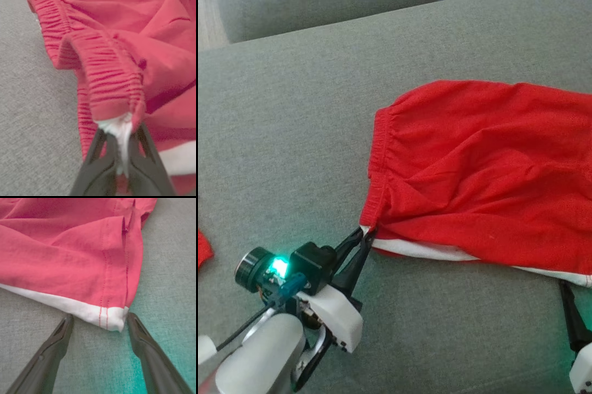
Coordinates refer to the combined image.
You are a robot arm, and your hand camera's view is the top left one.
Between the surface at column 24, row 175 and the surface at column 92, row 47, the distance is 7.5 cm.
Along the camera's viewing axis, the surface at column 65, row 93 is 18.0 cm out.
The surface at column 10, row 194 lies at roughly 12.8 cm from the camera.
